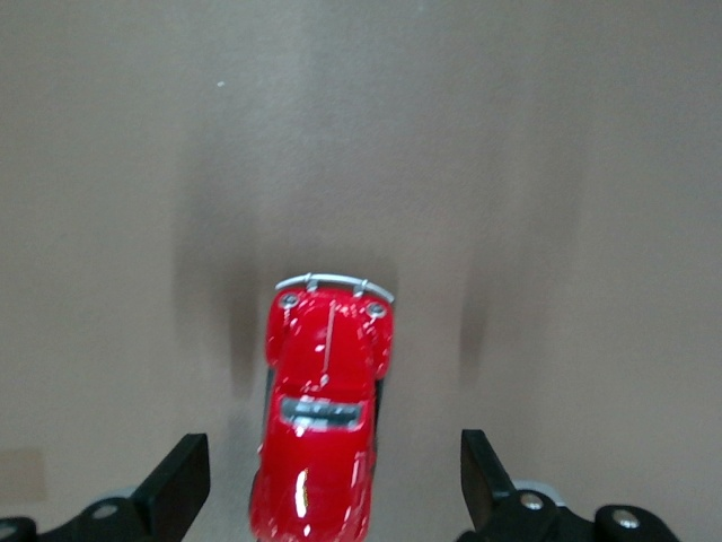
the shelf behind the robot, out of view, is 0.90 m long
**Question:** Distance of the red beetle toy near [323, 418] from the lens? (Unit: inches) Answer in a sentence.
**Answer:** The red beetle toy near [323, 418] sits 5.4 inches from the camera.

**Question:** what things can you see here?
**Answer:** a red toy car, two black gripper fingers and a plain grey-beige surface.

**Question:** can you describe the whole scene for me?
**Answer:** a shiny red toy car sits on a plain grey-beige surface, seen from above with its front bumper pointing toward the top of the photo. the two black fingers of a gripper come in from the bottom corners, one on each side of it. there are soft shadows on the surface and a faint tan patch near the left edge.

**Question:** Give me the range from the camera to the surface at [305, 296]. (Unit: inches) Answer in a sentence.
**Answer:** The camera's distance to the surface at [305, 296] comes out to 5.8 inches.

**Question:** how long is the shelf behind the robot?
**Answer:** 0.90 m

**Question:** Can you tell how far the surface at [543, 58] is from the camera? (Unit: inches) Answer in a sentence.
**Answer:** The z-distance from the camera to the surface at [543, 58] is 6.5 inches.

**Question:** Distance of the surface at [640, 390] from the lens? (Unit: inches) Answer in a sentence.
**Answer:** The estimated depth of the surface at [640, 390] from the camera is 7.1 inches.

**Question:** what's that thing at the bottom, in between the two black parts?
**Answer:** it's a red toy car.

